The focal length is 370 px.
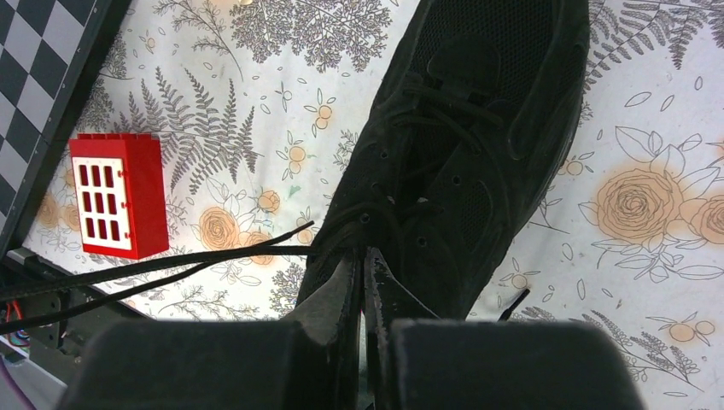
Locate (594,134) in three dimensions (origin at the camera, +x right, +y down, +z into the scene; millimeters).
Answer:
(129, -42, 206)

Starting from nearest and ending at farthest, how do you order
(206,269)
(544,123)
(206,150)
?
(544,123) < (206,150) < (206,269)

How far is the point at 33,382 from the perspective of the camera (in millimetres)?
428

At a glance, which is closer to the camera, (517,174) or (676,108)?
(517,174)

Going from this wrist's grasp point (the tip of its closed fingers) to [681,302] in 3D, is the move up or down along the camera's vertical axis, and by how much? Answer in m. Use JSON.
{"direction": "down", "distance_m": 0.034}

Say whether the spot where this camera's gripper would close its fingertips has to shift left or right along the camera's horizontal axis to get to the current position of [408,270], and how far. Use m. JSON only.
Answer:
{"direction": "right", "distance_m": 0.018}

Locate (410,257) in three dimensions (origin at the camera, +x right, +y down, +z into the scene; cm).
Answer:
(1.8, 2.0, 15.1)

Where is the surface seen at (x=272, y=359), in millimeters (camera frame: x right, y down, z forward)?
(-8, 13, 32)

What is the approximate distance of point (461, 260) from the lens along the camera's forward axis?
156mm

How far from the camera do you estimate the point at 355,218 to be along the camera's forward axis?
0.503 feet

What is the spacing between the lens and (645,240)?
206 millimetres

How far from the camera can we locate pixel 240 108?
0.277 meters

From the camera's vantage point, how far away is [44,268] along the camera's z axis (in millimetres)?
389

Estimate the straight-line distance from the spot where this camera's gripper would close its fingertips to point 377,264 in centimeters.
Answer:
2.9

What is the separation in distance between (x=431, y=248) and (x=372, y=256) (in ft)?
0.102

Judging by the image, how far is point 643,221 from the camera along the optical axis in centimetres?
20.5

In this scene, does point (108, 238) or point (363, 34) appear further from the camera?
point (108, 238)

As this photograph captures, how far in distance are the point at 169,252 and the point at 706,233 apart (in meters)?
0.381

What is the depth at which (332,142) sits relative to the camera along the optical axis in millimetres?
258

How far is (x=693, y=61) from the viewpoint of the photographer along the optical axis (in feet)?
0.610

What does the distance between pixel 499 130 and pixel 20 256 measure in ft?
1.632

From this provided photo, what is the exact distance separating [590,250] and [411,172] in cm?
13.3

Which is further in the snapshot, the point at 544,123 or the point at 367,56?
the point at 367,56

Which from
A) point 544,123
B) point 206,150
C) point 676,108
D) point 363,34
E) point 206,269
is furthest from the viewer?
point 206,269

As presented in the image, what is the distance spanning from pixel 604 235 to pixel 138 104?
1.177ft

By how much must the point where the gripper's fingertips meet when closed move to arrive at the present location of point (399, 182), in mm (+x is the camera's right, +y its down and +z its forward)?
(15, -30, 7)
